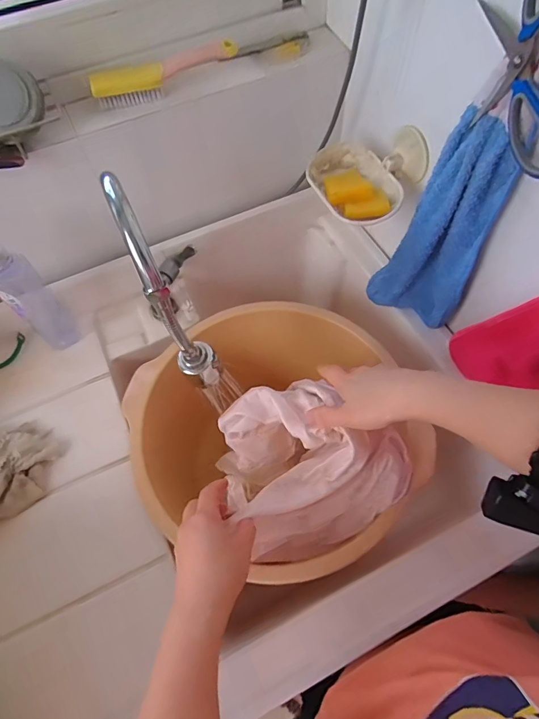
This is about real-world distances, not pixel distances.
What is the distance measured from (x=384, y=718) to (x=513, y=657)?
0.402ft

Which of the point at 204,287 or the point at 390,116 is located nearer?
the point at 390,116

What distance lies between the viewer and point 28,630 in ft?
1.60

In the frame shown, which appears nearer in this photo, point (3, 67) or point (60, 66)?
point (3, 67)

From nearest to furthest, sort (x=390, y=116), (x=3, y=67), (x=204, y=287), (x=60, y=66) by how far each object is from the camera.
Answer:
(x=3, y=67) → (x=60, y=66) → (x=390, y=116) → (x=204, y=287)

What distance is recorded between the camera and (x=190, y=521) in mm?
374

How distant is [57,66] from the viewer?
1.582ft

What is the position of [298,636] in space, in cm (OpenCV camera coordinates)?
(3.4, 33.2, 48.5)

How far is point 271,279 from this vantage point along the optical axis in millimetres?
781

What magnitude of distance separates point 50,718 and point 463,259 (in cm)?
71.7

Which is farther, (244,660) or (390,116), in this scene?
(390,116)

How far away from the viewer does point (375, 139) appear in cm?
59.7

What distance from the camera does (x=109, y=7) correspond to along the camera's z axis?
47.3 cm

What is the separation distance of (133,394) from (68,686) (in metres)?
0.36

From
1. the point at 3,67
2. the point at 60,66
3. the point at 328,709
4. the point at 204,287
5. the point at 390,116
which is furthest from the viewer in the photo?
the point at 204,287

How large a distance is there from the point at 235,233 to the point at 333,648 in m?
0.64

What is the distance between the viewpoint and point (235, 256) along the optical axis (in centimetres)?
75.0

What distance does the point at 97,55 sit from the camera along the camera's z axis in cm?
49.0

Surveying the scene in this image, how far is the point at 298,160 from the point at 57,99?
358 millimetres

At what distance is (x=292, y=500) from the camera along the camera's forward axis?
1.486 ft

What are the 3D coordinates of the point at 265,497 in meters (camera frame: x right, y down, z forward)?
(-0.005, 0.154, 0.451)

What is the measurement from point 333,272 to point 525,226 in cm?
33.8

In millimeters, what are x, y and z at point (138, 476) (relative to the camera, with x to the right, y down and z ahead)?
(-164, 147, 507)
